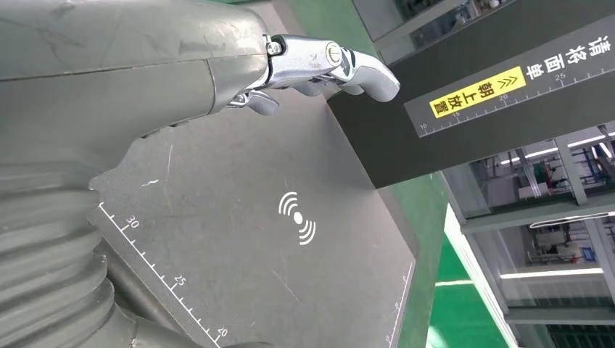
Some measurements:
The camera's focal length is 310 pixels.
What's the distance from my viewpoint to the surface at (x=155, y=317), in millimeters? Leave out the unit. 183
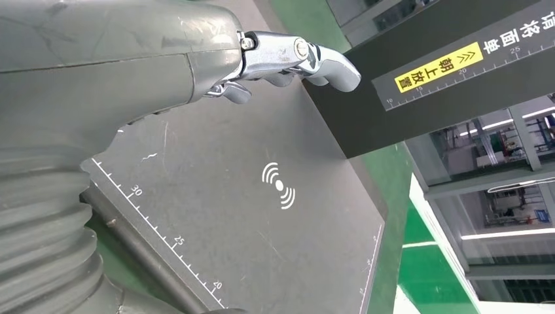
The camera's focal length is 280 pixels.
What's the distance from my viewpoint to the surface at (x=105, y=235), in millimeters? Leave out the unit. 178
